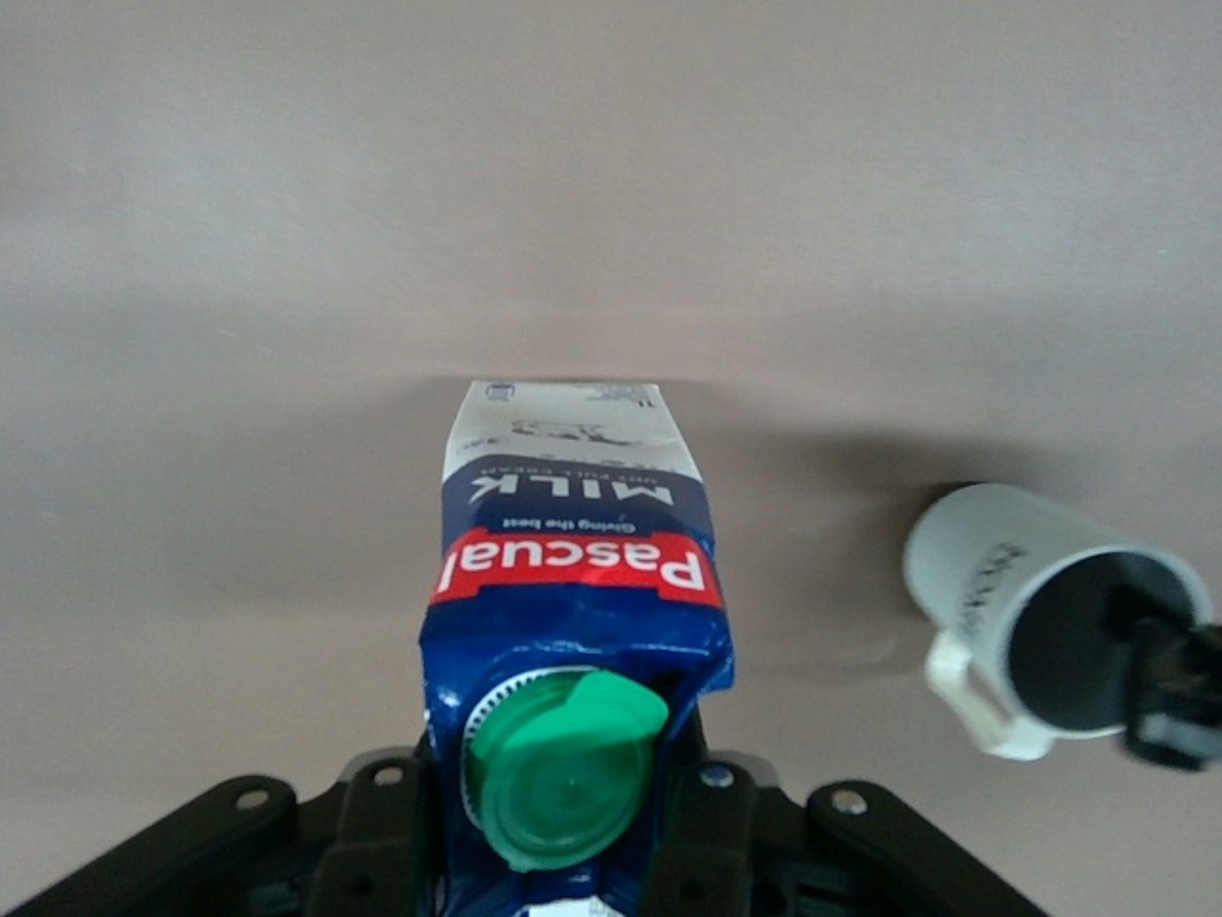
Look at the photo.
Consider the green cap @ (562, 753). Is the cup to its right or its left in the image?
Right
The green cap @ (562, 753) is where the cup needs to go. Does it have to move closer to the camera or farther from the camera?
Closer
Quick check: is the green cap @ (562, 753) more than 5 cm wide? Answer yes or no.
No
